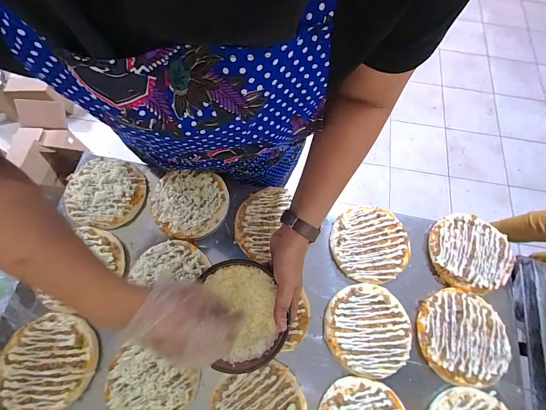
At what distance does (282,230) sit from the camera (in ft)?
1.28

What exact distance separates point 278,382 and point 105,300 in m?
0.31

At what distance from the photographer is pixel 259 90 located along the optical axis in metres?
0.21

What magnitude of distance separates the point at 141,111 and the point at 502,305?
0.73 meters

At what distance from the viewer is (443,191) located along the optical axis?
1.48 meters

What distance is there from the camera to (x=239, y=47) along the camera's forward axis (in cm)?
18.0

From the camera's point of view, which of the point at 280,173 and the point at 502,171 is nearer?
the point at 280,173

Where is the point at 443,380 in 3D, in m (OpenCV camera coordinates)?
(0.290, 0.297, 0.472)

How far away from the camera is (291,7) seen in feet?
0.49

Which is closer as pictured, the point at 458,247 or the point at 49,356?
the point at 49,356

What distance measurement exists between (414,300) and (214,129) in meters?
0.49

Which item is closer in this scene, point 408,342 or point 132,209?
point 408,342

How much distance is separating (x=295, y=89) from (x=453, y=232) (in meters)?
0.49

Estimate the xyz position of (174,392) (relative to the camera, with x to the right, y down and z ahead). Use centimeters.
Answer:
(-15.6, 29.6, 43.8)

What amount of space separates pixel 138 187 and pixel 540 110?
2490 mm

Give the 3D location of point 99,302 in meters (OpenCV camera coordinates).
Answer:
(-0.173, 0.097, 0.276)

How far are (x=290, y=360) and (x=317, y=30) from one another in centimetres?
49.4

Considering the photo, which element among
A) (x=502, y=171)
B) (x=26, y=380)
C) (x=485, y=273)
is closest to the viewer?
(x=26, y=380)

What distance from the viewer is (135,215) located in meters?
0.56

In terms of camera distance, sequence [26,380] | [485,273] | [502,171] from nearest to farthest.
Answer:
[26,380], [485,273], [502,171]

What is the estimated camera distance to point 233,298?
1.327 ft

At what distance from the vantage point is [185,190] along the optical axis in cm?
55.1

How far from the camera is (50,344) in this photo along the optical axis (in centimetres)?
45.9
